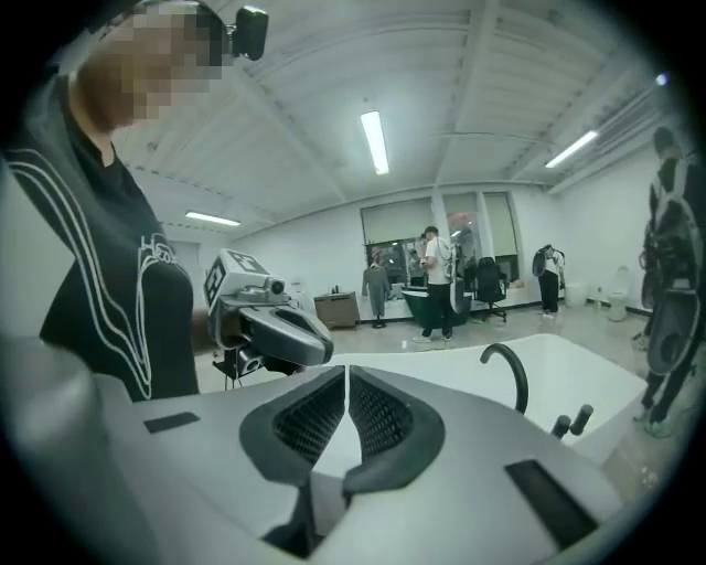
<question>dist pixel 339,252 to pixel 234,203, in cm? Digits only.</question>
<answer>232.1</answer>
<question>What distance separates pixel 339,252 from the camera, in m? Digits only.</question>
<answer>3.527</answer>
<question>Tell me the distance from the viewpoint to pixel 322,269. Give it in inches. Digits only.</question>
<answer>142.6</answer>
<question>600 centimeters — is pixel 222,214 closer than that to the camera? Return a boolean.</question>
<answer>true</answer>
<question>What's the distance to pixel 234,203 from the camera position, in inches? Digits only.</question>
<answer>102.3</answer>
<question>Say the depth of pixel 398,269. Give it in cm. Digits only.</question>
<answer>331.1</answer>
